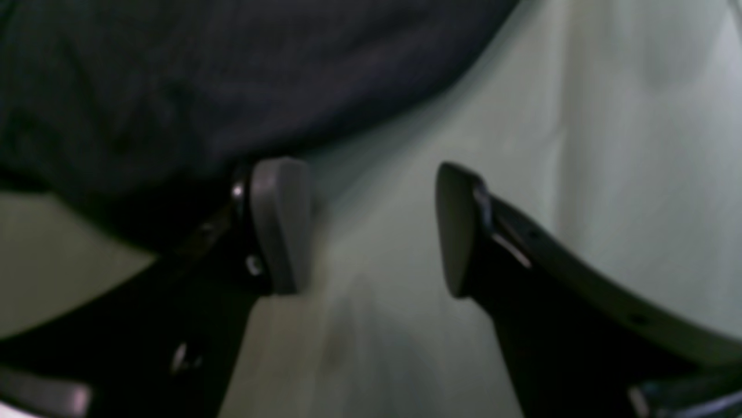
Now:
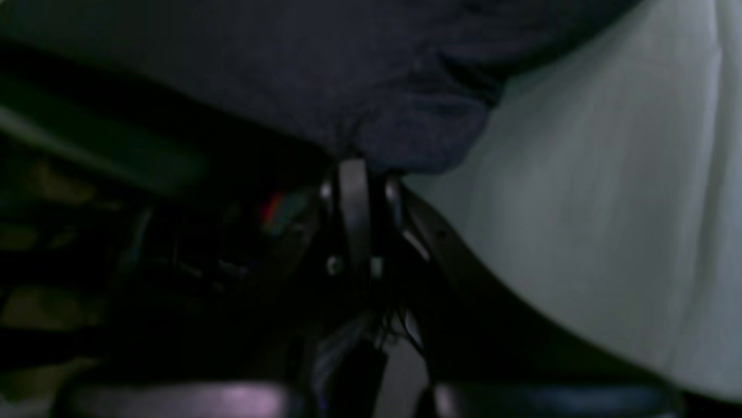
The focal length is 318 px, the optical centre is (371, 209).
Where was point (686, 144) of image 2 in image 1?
hidden
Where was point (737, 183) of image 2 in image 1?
hidden
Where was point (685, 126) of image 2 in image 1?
hidden
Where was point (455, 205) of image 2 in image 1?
[282, 369]
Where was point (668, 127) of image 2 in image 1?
hidden
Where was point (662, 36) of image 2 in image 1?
[481, 147]
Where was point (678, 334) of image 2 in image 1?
out of view
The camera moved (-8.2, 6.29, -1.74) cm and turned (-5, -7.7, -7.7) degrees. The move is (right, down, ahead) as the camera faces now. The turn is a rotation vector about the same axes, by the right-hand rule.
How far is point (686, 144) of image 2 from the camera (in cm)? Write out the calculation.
Same point in image 1: hidden, so can't triangulate
Estimated depth ≈ 17.4 cm
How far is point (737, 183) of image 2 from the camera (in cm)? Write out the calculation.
Same point in image 1: hidden, so can't triangulate
Estimated depth ≈ 16.7 cm
